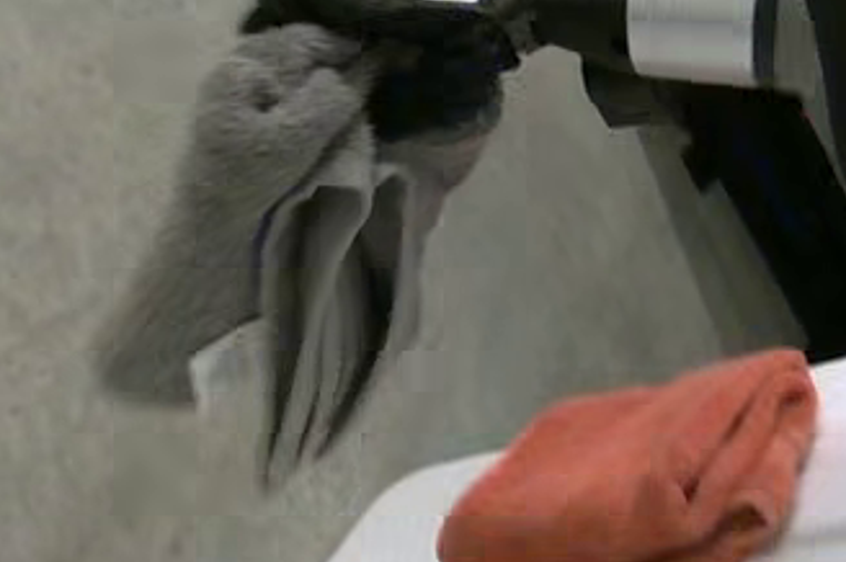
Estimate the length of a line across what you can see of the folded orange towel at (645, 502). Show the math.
Real size ≈ 23.9 cm
Opposite edges: (436, 554), (807, 462)
Size in the image = sqrt((807 - 436)^2 + (554 - 462)^2) = 382 px
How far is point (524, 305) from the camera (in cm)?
125.1
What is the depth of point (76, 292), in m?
0.779
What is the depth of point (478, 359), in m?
1.135
